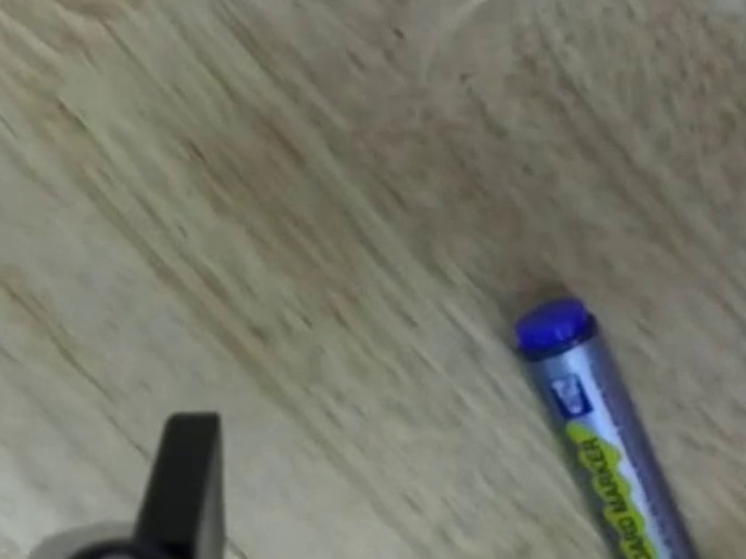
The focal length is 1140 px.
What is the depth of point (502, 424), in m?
0.279
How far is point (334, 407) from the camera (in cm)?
28.6
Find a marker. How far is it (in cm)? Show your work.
Pixel: (561, 344)
Edges: (601, 524), (670, 492)
Size in the image = √((670 - 601)² + (524 - 492)²) = 76 px
True size ≈ 1.7 cm
Distance = focal length · true size / size in the image = 1140 · 1.7 / 76 = 25.5 cm
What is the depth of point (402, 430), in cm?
28.5
